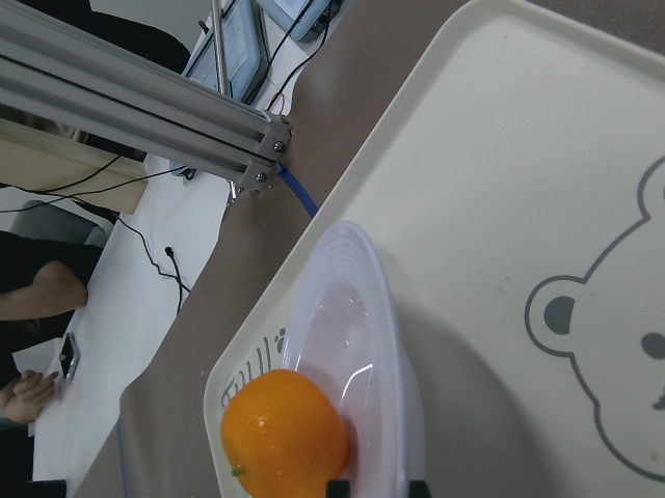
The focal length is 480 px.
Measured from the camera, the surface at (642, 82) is 203 mm away.
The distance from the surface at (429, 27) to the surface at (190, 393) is 387 mm.
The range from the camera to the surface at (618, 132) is 206 mm.
